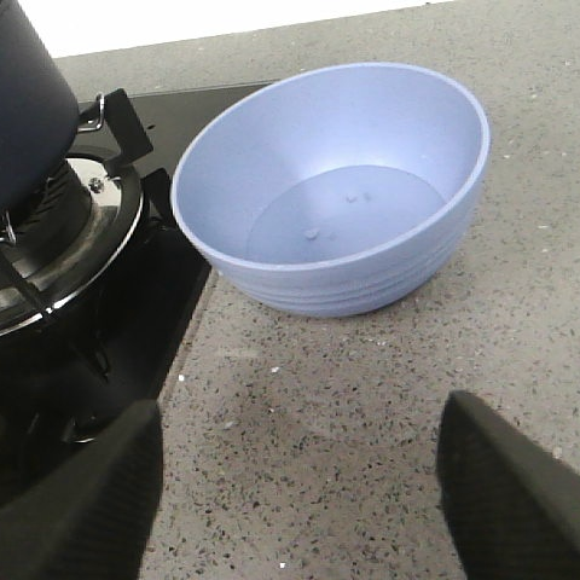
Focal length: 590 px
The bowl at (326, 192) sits 35 cm from the camera.
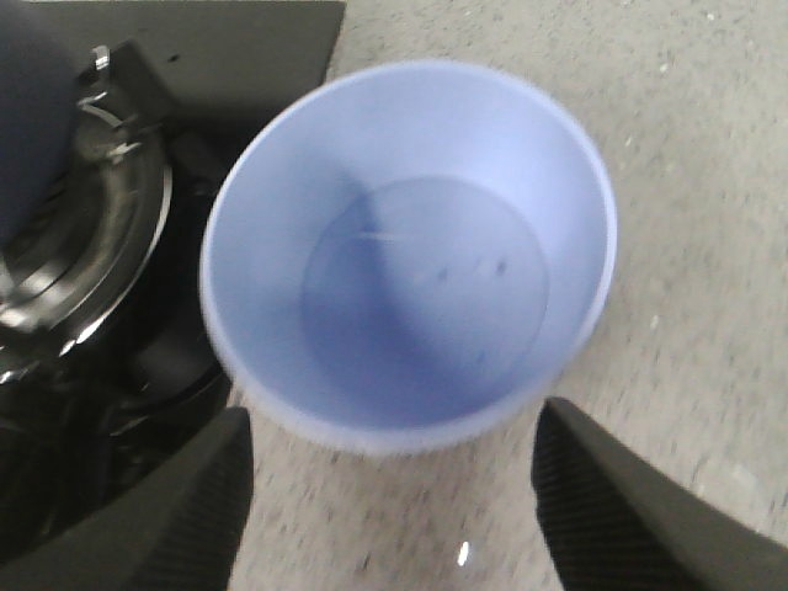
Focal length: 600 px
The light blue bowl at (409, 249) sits 28 cm from the camera.
